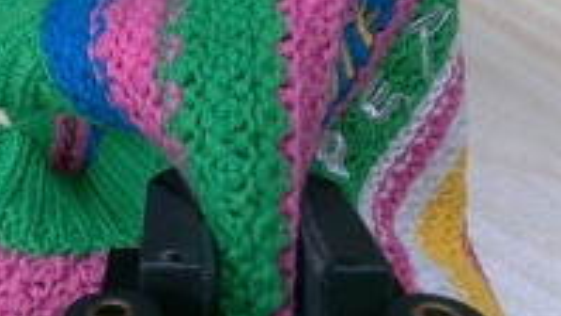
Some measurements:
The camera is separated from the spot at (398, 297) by 0.076 m.
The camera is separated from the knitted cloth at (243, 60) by 0.083 m.
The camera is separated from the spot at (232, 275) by 0.080 m.
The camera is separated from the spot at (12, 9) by 0.108 m.
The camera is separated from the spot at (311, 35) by 0.086 m.
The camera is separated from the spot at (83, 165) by 0.119 m.
